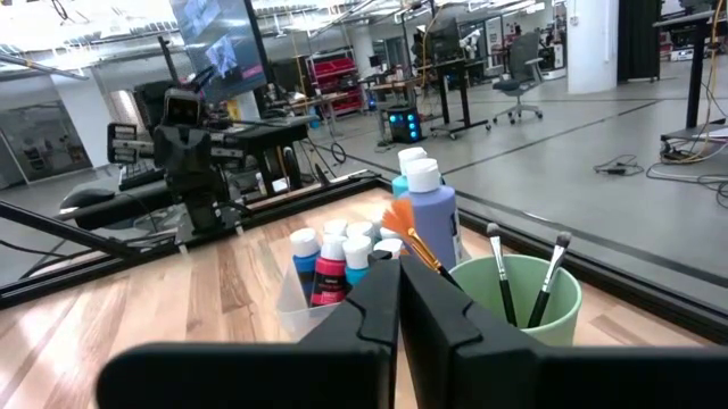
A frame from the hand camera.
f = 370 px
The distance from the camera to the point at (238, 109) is 141 cm.
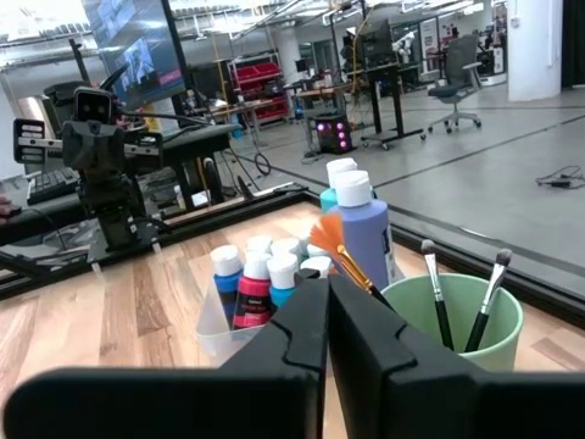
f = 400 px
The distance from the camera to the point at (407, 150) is 457 cm.
